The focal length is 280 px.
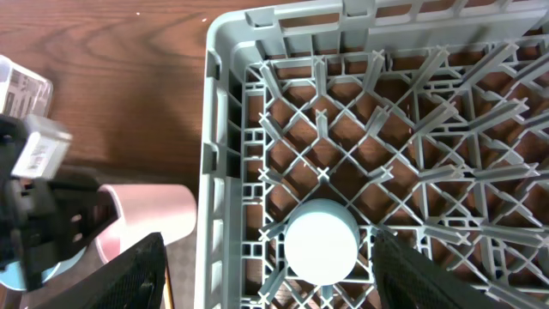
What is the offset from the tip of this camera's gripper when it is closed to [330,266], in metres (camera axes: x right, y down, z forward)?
(0.043, 0.049, 0.109)

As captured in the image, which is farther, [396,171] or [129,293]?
[396,171]

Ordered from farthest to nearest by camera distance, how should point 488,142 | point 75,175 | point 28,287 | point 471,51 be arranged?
1. point 75,175
2. point 471,51
3. point 488,142
4. point 28,287

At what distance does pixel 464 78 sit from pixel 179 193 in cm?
33.3

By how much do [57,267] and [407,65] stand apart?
0.47 meters

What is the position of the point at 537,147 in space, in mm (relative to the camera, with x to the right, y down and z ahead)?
(265, -6, 275)

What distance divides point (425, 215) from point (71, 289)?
1.003 feet

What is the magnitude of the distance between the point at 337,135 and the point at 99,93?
35.3cm

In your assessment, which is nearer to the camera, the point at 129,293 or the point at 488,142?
the point at 129,293

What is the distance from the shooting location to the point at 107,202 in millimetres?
266

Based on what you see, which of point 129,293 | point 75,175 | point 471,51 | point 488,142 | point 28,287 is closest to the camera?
point 129,293

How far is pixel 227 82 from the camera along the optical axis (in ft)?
1.01

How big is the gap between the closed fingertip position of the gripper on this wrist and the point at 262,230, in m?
0.22

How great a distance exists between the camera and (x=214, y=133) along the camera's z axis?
266 mm

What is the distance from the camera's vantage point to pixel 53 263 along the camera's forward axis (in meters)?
0.23

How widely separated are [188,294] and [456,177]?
32.8 centimetres

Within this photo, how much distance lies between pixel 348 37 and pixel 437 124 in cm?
12.9

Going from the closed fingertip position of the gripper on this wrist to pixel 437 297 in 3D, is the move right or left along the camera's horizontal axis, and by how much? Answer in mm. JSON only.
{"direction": "right", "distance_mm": 40}

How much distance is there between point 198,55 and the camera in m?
0.39

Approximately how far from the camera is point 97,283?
0.07 metres

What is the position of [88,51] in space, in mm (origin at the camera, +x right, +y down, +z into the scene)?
(-286, -158, 431)

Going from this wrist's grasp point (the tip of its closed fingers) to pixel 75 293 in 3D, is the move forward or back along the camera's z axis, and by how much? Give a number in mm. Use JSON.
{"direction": "back", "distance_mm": 33}

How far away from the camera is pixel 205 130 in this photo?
25.9 cm

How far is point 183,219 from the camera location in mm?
308

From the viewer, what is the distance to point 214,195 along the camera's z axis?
261mm

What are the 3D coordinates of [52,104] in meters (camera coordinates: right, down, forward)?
(-0.340, -0.076, 0.428)

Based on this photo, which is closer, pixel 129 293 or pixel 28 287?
pixel 129 293
